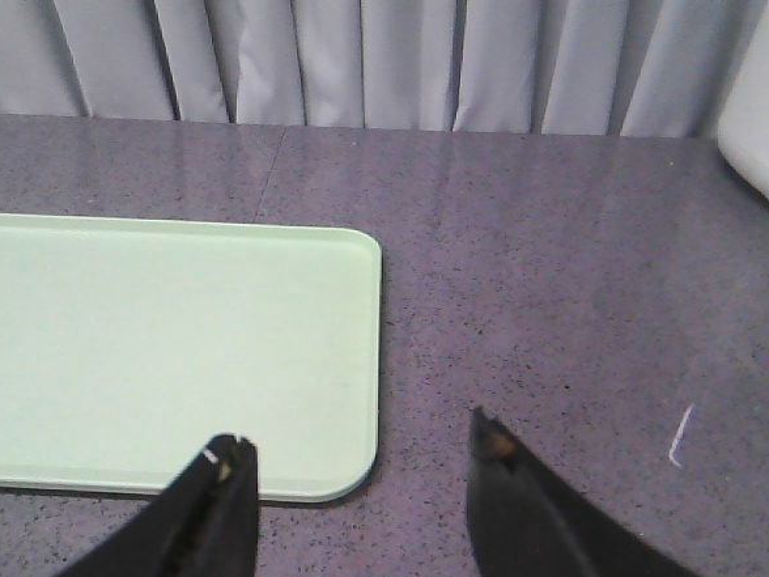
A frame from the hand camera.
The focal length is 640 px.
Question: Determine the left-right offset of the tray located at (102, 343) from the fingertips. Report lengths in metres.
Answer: About 0.168 m left, I think.

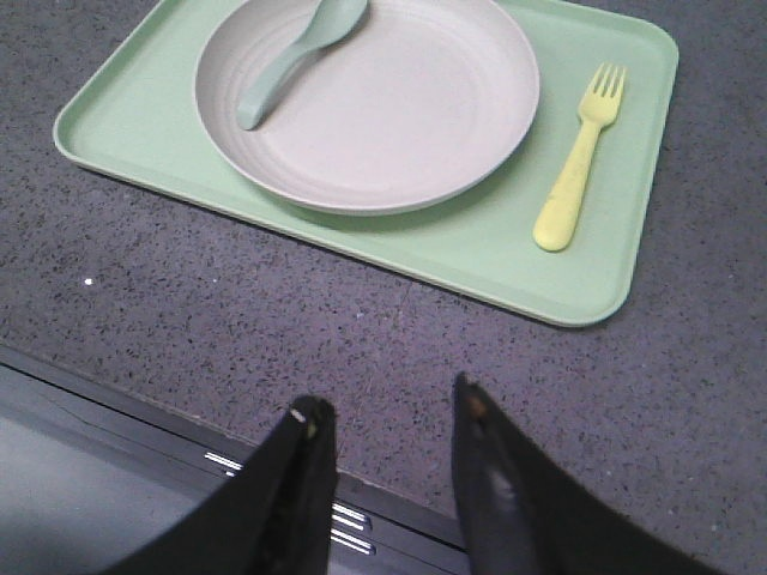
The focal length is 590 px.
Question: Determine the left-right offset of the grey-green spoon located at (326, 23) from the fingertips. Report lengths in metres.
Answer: About 0.045 m left, I think.

